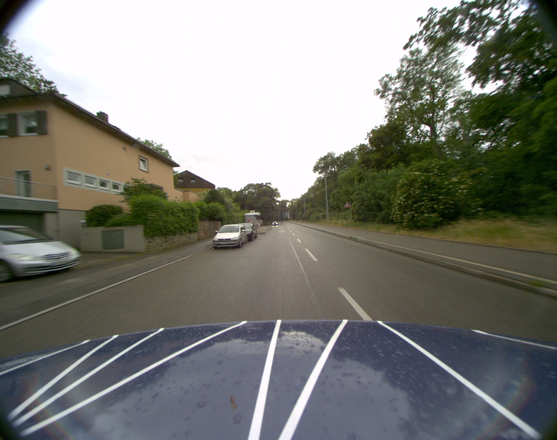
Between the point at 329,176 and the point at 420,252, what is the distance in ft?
160

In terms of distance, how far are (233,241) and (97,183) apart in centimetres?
1061

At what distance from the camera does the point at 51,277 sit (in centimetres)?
639

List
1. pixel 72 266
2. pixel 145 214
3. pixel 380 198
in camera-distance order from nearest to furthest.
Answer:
pixel 72 266, pixel 145 214, pixel 380 198

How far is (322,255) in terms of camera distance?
880cm

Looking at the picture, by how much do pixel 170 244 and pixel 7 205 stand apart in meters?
6.87

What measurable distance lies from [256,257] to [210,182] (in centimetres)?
3844

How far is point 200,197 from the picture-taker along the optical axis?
2852 cm

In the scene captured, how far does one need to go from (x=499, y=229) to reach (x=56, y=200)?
21483 millimetres

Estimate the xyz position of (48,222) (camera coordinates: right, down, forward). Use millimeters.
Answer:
(-12360, 42, 10460)

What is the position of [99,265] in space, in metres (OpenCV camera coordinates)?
(-7.56, 1.81, 8.20)

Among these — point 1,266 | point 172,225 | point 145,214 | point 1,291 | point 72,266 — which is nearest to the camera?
point 1,291

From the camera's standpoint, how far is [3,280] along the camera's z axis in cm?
524

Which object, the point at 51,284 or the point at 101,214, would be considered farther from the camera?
the point at 101,214

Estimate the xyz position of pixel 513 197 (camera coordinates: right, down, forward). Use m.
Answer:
(17.05, -1.79, 14.28)

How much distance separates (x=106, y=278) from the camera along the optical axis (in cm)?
615

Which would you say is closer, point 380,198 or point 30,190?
point 30,190

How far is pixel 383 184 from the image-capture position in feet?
58.5

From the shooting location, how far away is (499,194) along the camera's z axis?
15.4 m

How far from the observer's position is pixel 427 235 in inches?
474

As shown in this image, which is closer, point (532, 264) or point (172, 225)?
point (532, 264)

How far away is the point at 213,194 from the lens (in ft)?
82.0

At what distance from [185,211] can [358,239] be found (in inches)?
501
